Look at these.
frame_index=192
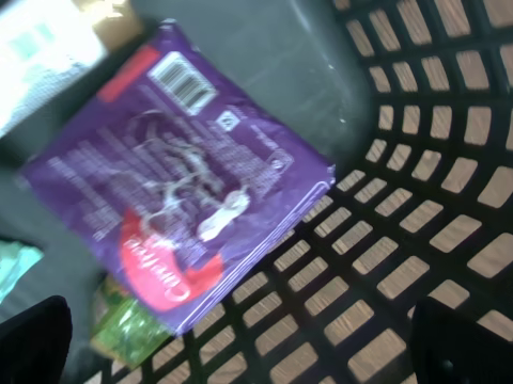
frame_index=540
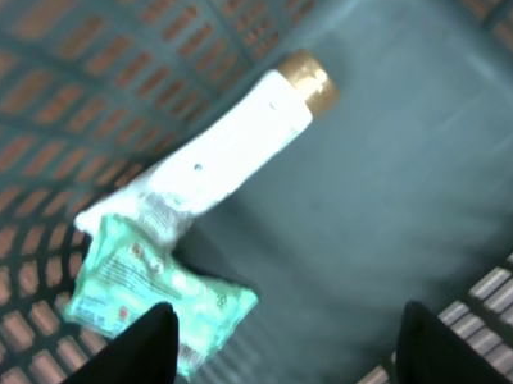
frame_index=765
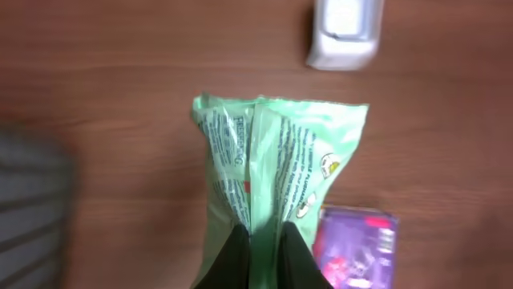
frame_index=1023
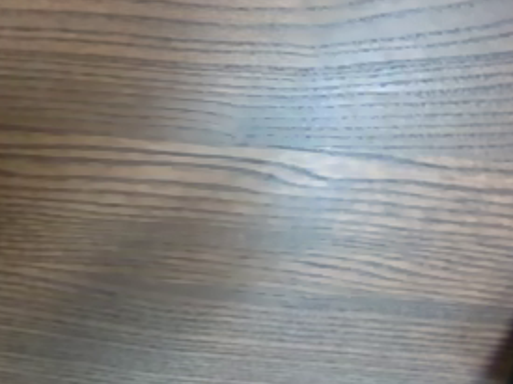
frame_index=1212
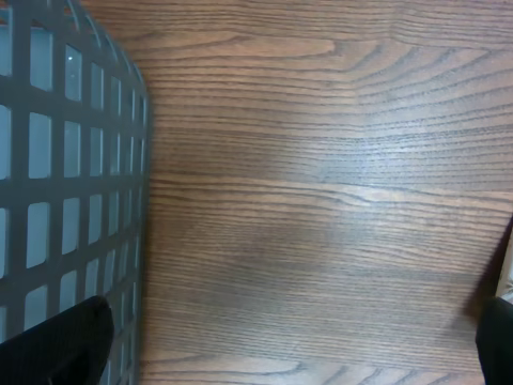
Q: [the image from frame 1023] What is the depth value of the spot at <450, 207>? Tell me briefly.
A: Estimated at 31.6 centimetres.
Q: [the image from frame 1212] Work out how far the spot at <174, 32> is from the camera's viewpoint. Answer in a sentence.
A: It's about 31.0 centimetres away.
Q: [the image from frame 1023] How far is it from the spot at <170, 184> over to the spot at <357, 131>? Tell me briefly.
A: roughly 9.6 centimetres
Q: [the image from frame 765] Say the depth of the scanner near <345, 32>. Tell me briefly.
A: Depth: 39.7 centimetres.
